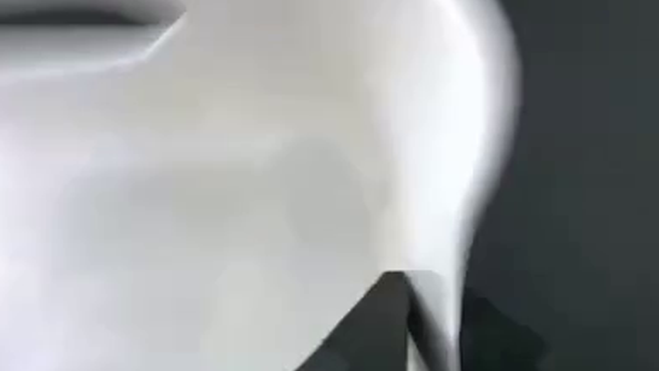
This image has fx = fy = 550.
- What's the camera's distance to the spot at pixel column 2, row 320 in cm? Reply in plain English.
- Looks like 13.6 centimeters.
- Tell me if the spot at pixel column 606, row 188 is beyond 30 centimeters from the camera.
- Nope.
- I'd like the distance from the camera to the spot at pixel column 402, row 282. Measure in cm. Reply in plain English.
- 9.8 centimeters or so.
- Report the depth value at the spot at pixel column 478, row 180. Measure in cm. Reply in plain English.
- Around 14.4 centimeters.
- How far is the spot at pixel column 466, row 156 from me, looking through this camera in cm? Reply in plain English.
- Maybe 14.4 centimeters.
- If you measured straight from the spot at pixel column 402, row 282 to the spot at pixel column 2, row 320 with a ruler, what would you get in cm? Reply in plain English.
- Estimated: 9.9 centimeters.
- Give me the depth of the spot at pixel column 340, row 252. Measure in cm. Reply in plain English.
- Approximately 14.0 centimeters.
- Distance, the spot at pixel column 606, row 188 to the spot at pixel column 466, row 156 in cm? Reply in plain English.
- About 4.0 centimeters.
